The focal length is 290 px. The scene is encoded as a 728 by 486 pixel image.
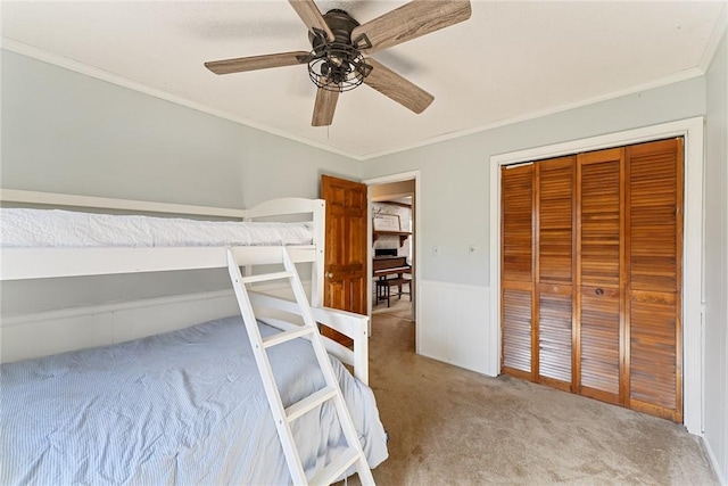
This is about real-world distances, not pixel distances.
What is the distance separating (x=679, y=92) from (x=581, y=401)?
7.72 feet

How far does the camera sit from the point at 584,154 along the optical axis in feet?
7.83

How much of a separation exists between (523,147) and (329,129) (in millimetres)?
1869

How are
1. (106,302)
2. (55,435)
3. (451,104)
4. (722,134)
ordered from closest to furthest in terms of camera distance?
(55,435)
(722,134)
(106,302)
(451,104)

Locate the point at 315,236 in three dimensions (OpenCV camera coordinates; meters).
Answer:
(-0.30, -0.04, 1.79)

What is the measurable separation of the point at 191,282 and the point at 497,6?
8.87 ft

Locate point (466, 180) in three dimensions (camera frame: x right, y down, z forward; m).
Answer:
(1.05, -0.64, 2.97)

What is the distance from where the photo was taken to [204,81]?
2.09 m

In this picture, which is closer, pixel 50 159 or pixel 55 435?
pixel 55 435

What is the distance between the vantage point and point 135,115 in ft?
6.95

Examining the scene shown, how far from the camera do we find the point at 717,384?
1.65m

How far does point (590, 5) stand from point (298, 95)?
6.00 feet

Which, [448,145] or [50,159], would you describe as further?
[448,145]

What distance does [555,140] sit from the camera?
249cm

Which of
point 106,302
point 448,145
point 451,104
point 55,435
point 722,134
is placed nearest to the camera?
point 55,435

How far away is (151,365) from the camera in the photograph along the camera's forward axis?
1485 millimetres

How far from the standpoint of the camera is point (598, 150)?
7.64ft

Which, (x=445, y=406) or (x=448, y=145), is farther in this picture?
(x=448, y=145)

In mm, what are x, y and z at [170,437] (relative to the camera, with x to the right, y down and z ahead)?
(-688, 690, 1031)

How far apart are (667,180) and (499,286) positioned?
1.41 m

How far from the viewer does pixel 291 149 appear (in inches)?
123

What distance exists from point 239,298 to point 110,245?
0.53 meters

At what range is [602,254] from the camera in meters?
2.30
